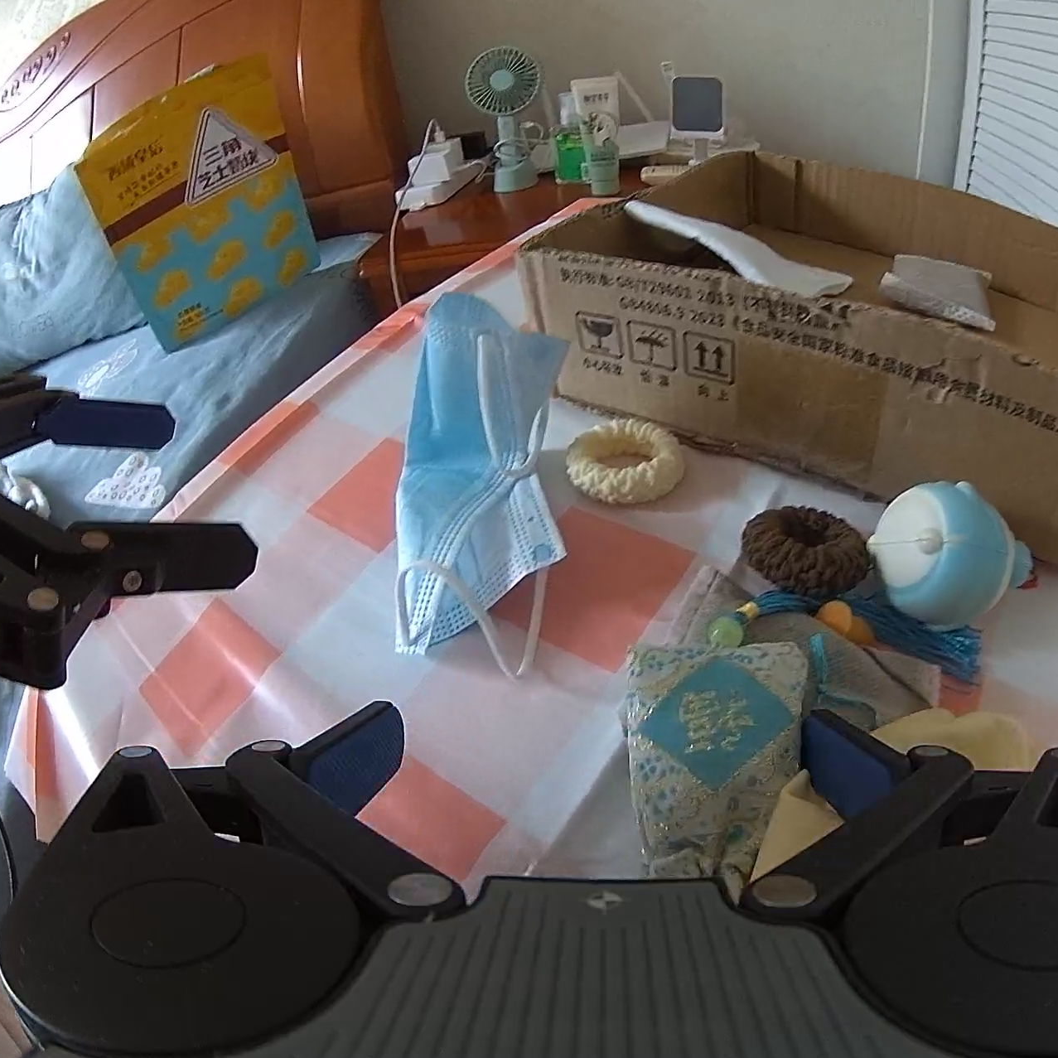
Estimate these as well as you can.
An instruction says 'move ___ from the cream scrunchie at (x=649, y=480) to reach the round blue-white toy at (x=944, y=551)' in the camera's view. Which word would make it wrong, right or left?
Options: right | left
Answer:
left
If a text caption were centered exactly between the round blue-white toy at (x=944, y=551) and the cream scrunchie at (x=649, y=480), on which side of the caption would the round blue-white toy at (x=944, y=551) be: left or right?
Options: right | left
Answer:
right
